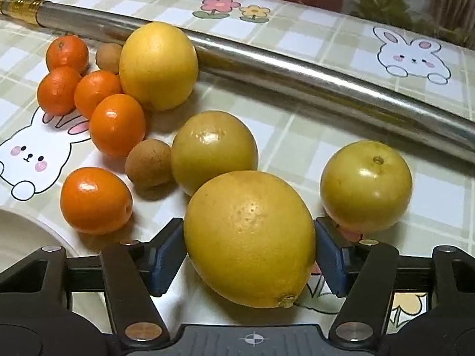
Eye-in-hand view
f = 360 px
Operator: Name the side of the lemon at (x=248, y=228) where the small brown round fruit at (x=147, y=165) isn't, left or right.
Robot: right
Operator: Raising the minimum range of a depth filter until one of the orange at (x=96, y=202) or the lemon is dropped, which goes first?
Robot: the lemon
Operator: If the robot grabbed at the view's centre and missed the orange at (x=96, y=202), on which side of the orange at (x=96, y=202) did that attempt land, left or right?
Robot: right
Operator: If a horizontal line swept down the image from its top edge, which would it touch first, the small brown round fruit at (x=147, y=165) or the lemon?
Robot: the small brown round fruit
Operator: If the small brown round fruit at (x=147, y=165) is towed to the right on screen, is it being pulled toward the lemon?
Robot: yes
Operator: Of two statements, 'the orange at (x=96, y=202) is left of the centre' and 'the orange at (x=96, y=202) is right of the centre', which is false, the first or the second?
Robot: the second
